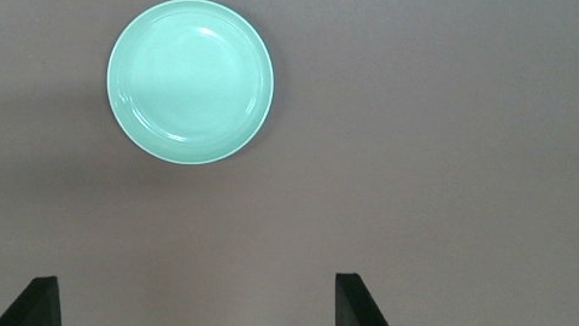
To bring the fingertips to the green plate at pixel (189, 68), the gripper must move 3.2 centimetres left, 6.7 centimetres up and 42.1 centimetres forward.
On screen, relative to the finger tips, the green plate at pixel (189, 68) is higher.
